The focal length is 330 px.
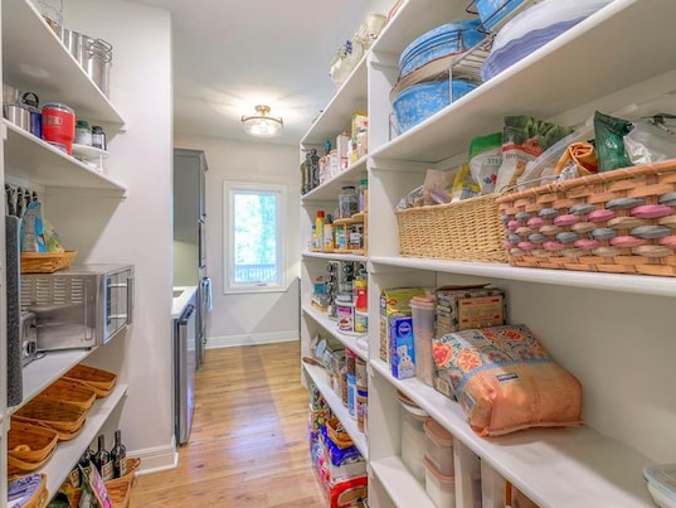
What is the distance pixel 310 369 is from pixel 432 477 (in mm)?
1250

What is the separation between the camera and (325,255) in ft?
5.81

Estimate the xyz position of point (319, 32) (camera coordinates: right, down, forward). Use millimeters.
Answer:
(-116, -1408, 2118)

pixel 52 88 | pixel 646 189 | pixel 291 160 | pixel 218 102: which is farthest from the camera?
pixel 291 160

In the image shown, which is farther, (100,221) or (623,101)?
(100,221)

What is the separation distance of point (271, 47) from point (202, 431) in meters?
2.63

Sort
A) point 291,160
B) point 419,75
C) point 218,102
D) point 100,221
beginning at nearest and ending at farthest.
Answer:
point 419,75 → point 100,221 → point 218,102 → point 291,160

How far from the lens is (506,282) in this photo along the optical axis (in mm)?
1003

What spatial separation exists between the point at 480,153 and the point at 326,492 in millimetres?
1673

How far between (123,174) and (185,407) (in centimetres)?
143

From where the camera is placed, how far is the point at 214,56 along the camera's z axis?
2390 millimetres

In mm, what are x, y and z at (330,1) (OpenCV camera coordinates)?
(-38, -1399, 1848)

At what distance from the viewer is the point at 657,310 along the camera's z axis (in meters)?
0.63

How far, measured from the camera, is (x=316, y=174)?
2.16 m

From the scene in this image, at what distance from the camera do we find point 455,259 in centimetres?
87

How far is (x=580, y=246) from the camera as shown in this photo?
51cm

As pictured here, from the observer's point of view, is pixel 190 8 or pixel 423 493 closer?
pixel 423 493

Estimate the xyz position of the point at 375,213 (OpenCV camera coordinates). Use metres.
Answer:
(0.14, -0.14, 1.19)

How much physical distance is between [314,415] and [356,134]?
1.59 meters

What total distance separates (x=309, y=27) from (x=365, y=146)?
1.24m

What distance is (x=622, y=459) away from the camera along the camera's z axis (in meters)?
0.65

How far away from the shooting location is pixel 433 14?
1.01m

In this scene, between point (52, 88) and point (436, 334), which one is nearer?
point (436, 334)
